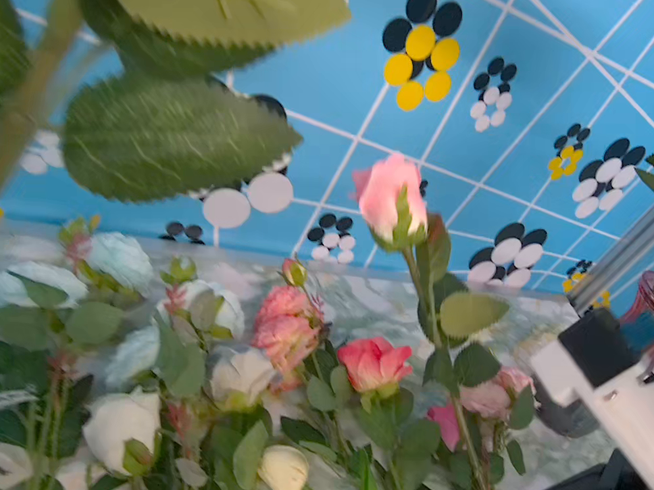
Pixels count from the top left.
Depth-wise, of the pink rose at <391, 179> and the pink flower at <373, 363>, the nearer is the pink rose.
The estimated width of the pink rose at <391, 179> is 4.3 cm.
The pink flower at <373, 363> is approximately 5.3 cm in width.
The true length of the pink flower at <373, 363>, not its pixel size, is 7.5 cm.
